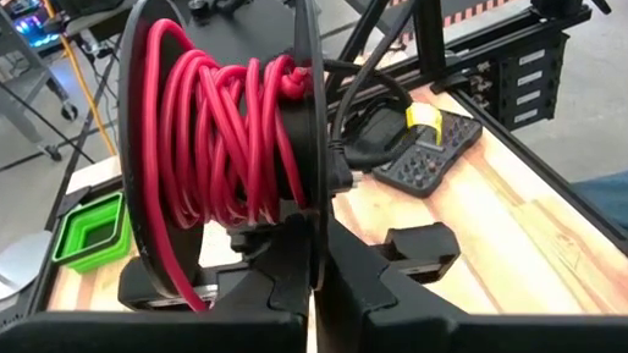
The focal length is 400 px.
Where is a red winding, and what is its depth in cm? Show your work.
Pixel: (209, 152)
Opposite edges: (142, 164), (298, 168)
Size in pixels = √((298 - 142)² + (168 - 164)²) = 156 px
True size ≈ 3.6 cm
Depth = focal length × true size / size in pixels = 400 × 3.6 / 156 = 9.2 cm
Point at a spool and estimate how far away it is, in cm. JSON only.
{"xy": [296, 112], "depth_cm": 10.1}
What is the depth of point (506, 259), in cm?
43.7
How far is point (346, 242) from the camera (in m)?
0.085
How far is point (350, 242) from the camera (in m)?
0.085
